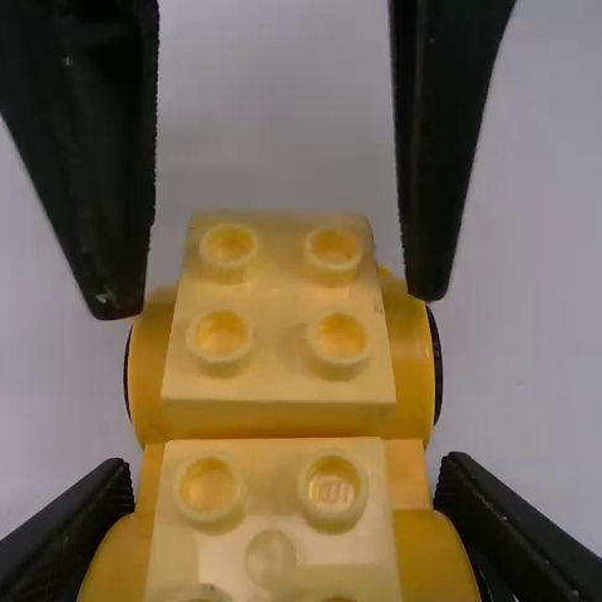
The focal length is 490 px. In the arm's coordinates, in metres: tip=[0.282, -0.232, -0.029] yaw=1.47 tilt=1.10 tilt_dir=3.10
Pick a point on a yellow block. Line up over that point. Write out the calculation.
Yellow block: pixel (279, 351)
Going straight down, the gripper lands at: (287, 483)
Gap right in the image: about 0.003 m
Gap up in the image: about 0.007 m
Image right, in the arm's axes = (cos(yaw), sin(yaw)) = (cos(1.47), sin(1.47)) = (0.101, 0.995)
Image up, in the arm's axes = (-sin(yaw), cos(yaw)) = (-0.995, 0.101)
Move = gap right * image right + gap up * image up = 0.003 * (0.101, 0.995) + 0.007 * (-0.995, 0.101) = (-0.007, 0.004) m
Goal = tip + move = (0.282, -0.232) + (-0.007, 0.004) = (0.275, -0.228) m
Length of the move = sqrt((-0.007)^2 + 0.004^2) = 0.008 m
Already lined up (within 0.02 m)? 0.008 < 0.02, so yes
